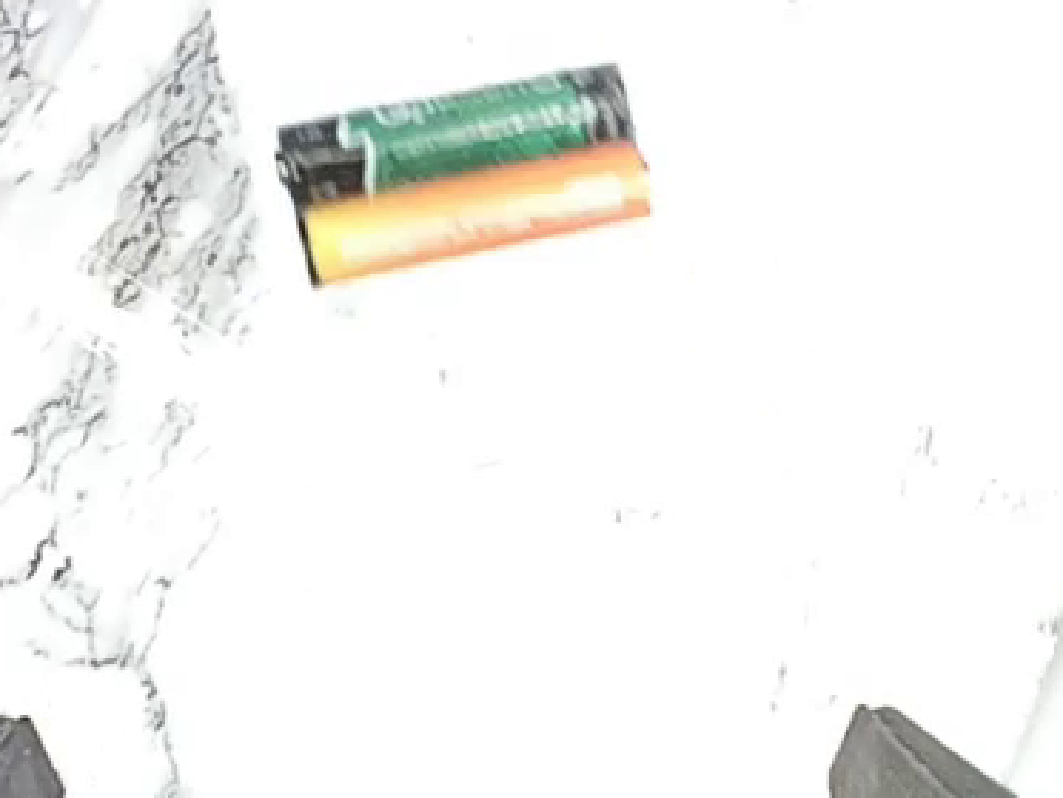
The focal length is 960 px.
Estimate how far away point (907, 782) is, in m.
0.076
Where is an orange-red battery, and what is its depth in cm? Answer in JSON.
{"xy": [582, 189], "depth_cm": 11.6}
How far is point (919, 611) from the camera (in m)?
0.211
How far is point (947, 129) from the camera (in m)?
0.243
